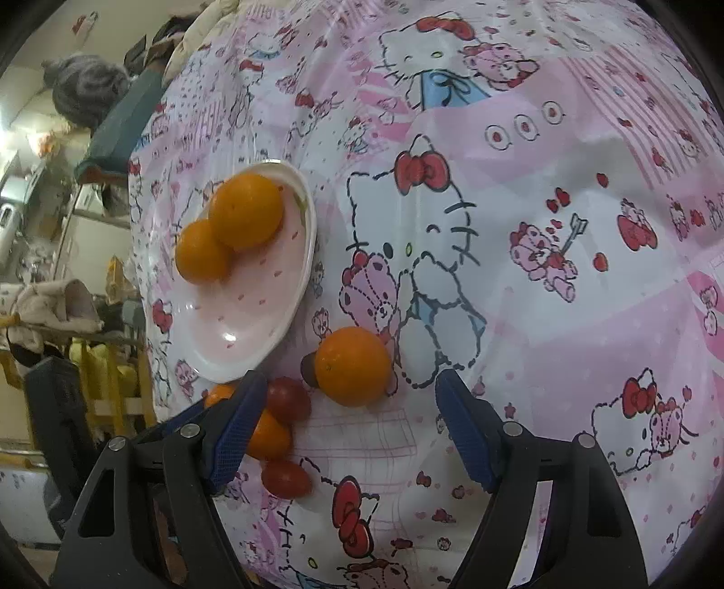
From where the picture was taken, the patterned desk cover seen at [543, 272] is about 11.4 centimetres away.
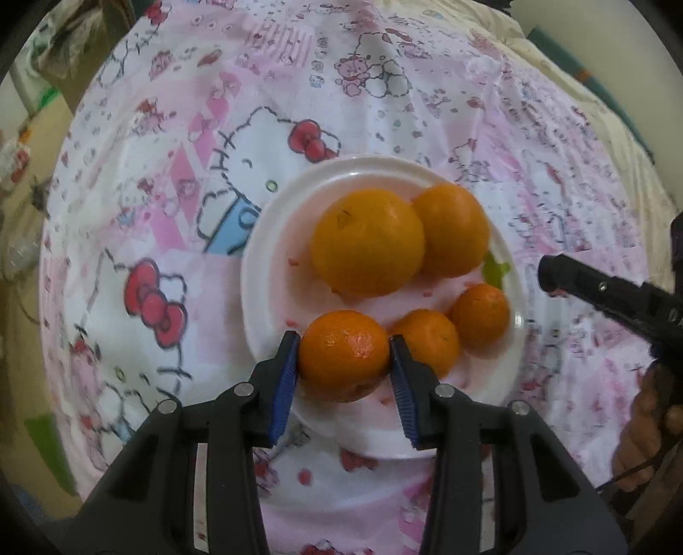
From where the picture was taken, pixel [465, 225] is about 14.4 centimetres away.
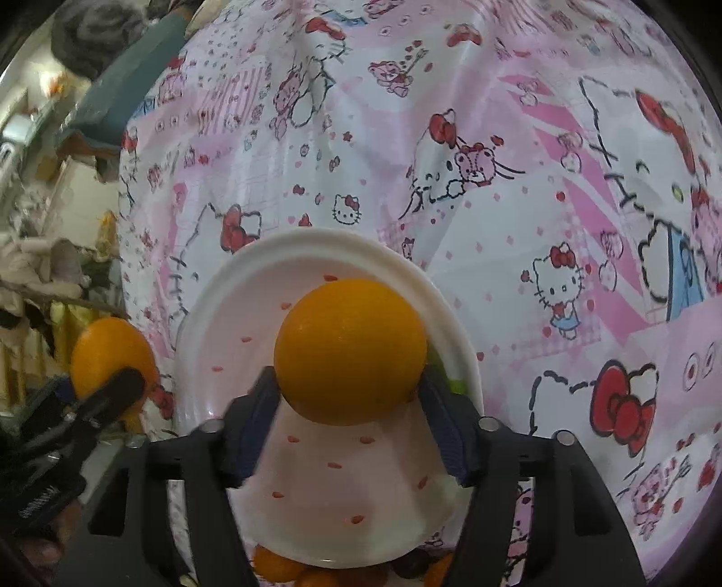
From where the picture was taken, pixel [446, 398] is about 9.0 centimetres away.
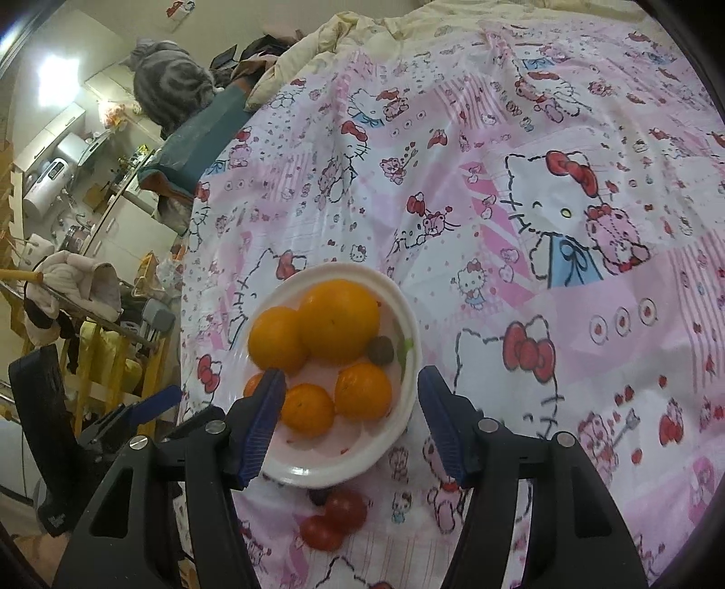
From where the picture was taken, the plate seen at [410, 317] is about 19.6 centimetres away.
